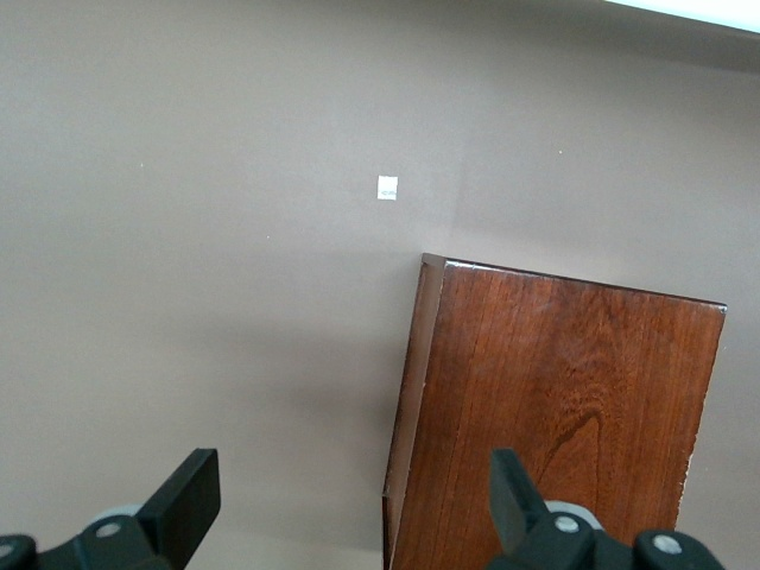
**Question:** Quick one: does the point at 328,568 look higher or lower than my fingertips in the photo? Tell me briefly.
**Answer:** The point at 328,568 is lower in the photo.

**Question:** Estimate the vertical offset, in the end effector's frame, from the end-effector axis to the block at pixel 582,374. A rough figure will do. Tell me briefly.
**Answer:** It's 3 cm down.

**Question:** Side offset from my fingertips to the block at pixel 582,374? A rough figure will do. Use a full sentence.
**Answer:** The TCP must translate sideways to align with the block at pixel 582,374, by 19 cm right.

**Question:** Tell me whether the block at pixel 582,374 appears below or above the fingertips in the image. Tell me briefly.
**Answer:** The block at pixel 582,374 appears above the fingertips in the image.

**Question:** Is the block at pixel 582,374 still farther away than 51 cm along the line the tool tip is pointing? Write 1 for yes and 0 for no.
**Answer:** 0

